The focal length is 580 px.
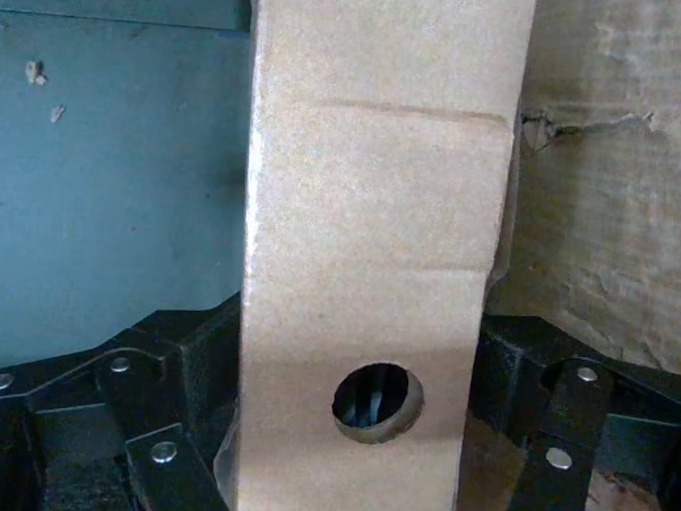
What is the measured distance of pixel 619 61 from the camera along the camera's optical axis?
13.7cm

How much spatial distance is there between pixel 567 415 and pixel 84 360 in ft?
0.291

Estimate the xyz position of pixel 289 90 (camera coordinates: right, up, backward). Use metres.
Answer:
(-0.010, 0.032, -0.113)

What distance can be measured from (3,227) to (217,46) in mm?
125

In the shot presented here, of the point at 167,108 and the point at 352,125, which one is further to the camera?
the point at 167,108

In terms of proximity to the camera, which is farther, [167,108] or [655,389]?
[167,108]

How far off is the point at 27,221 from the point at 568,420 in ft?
0.781

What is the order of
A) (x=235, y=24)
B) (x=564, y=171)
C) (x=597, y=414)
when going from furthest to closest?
(x=235, y=24)
(x=564, y=171)
(x=597, y=414)

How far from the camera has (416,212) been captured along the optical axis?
12.2cm

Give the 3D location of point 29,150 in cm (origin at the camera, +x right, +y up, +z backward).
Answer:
(-13.4, 4.5, -24.1)

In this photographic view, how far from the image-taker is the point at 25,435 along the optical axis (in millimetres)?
91

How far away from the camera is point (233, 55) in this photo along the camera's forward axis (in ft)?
0.811

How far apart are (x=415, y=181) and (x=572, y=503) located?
0.216ft

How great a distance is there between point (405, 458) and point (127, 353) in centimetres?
6.7

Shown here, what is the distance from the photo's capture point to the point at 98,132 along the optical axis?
0.245 m

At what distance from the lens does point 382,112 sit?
0.116m

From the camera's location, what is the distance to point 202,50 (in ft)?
0.799

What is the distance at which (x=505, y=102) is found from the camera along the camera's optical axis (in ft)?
0.396

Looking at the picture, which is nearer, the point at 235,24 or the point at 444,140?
the point at 444,140

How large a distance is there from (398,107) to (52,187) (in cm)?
19.1

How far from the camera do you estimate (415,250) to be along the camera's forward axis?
0.405ft

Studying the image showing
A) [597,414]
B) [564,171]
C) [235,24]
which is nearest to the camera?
[597,414]

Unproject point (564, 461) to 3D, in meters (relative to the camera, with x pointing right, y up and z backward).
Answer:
(0.034, -0.031, -0.089)
